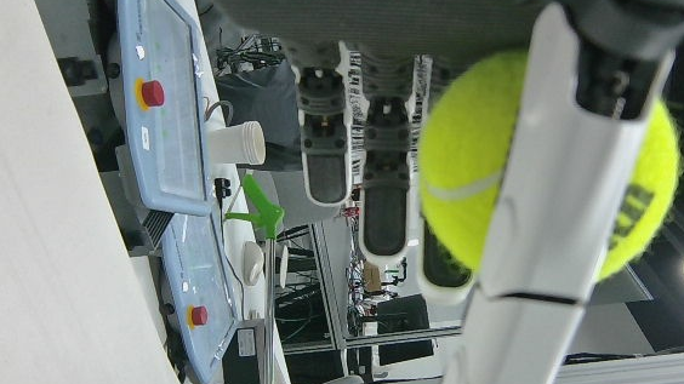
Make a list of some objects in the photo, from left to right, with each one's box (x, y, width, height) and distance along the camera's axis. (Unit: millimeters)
1. white paper cup: [207, 121, 59, 44], 998 mm
2. green plastic clamp: [224, 174, 61, 66], 1198 mm

